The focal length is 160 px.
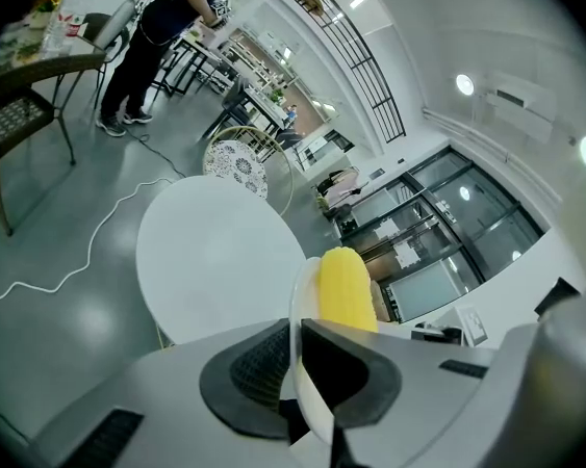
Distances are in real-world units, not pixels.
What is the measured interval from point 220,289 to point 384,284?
384.2 cm

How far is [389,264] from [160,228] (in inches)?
159.66

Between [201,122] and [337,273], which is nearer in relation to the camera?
[337,273]

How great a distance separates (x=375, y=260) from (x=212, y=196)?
4.00 meters

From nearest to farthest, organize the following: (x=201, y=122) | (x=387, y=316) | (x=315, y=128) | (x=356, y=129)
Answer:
(x=201, y=122)
(x=387, y=316)
(x=356, y=129)
(x=315, y=128)

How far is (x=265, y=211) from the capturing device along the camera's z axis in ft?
1.75

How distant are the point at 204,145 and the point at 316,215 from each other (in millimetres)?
2904

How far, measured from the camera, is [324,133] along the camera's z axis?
564.2 centimetres

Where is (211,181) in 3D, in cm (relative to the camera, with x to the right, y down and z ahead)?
(-21.4, -14.2, 38.4)

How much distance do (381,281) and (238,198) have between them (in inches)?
149.44

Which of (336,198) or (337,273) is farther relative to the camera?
(336,198)

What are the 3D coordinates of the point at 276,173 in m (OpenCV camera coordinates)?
(-0.340, -1.257, 3.140)

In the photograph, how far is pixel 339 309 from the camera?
0.13 metres

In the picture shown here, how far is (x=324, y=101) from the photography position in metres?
4.60

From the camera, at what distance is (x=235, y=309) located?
26.3 centimetres

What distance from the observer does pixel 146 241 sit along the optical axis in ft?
0.61

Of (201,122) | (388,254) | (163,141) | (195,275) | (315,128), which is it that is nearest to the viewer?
(195,275)

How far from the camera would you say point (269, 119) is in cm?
158.0

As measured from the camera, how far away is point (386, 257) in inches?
135.82

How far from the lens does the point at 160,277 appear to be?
18.4cm

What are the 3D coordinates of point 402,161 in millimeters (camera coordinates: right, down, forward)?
(3190, -2167, 3901)

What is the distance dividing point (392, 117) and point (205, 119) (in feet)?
16.64

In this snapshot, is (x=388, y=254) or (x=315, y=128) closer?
(x=388, y=254)
